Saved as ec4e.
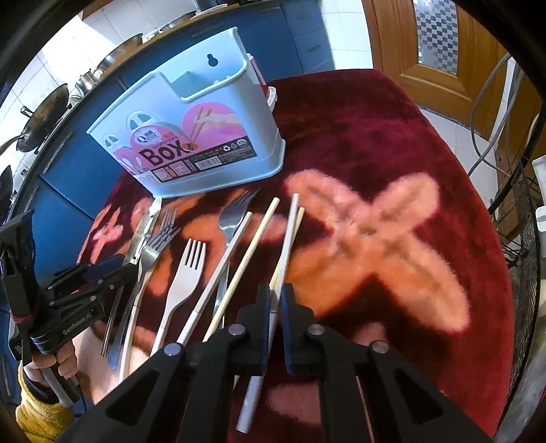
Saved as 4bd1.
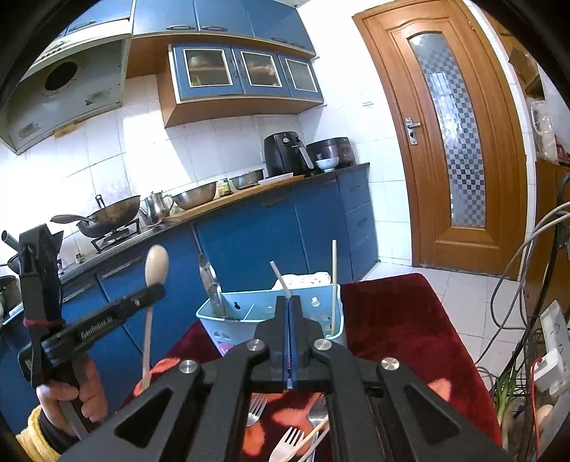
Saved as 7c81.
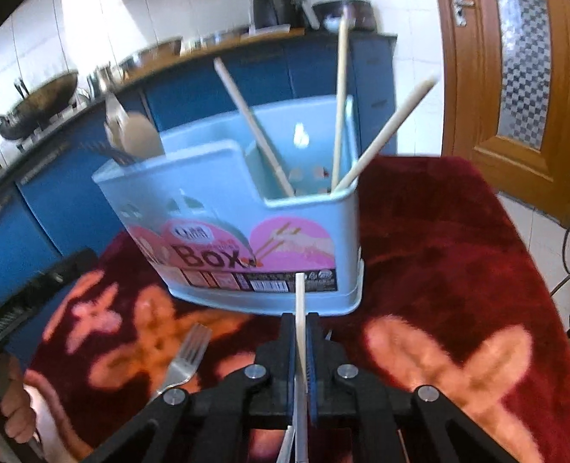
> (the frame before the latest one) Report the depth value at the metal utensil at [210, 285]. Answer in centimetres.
31.6 cm
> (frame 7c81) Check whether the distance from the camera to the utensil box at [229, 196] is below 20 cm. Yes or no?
Yes
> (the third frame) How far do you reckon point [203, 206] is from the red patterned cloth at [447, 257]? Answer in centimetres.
20.9 cm
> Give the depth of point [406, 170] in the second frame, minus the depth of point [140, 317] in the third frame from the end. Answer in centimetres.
106.6 cm
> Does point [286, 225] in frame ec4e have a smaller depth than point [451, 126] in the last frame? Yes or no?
Yes
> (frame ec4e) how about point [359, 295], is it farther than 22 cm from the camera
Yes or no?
No
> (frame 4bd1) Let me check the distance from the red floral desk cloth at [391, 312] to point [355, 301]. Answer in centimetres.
9.2 cm
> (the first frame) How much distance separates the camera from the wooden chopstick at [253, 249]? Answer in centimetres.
15.3 cm
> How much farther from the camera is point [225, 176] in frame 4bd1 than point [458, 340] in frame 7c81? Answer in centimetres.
114.8 cm
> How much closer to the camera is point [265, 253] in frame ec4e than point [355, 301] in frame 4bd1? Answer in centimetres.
28.9 cm
